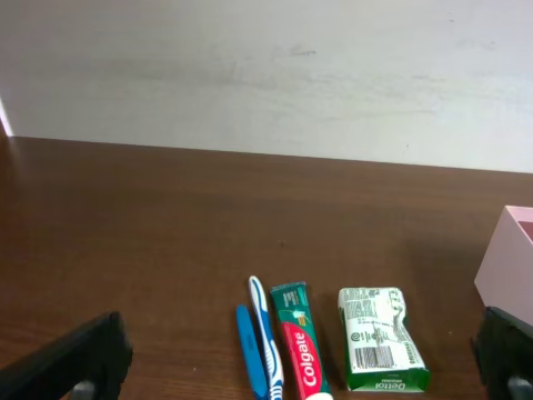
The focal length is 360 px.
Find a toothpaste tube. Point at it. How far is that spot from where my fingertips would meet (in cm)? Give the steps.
Where the fingertips would meet: pixel (302, 328), depth ≈ 9.5 cm
Toothpaste tube: pixel (288, 293), depth ≈ 32.8 cm
Forward = object depth - fingertip depth = 32.8 - 9.5 = 23.3 cm
Right of the fingertips ≈ -1.5 cm
Down from the fingertips ≈ 5.0 cm
Total distance = sqrt(forward^2 + right^2 + down^2) = sqrt(23.3^2 + (-1.5)^2 + 5.0^2) = 23.9 cm
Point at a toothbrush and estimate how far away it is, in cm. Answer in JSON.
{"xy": [275, 378], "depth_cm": 25.1}
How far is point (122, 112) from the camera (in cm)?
61.8
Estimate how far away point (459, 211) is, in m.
0.494
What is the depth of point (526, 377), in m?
0.075
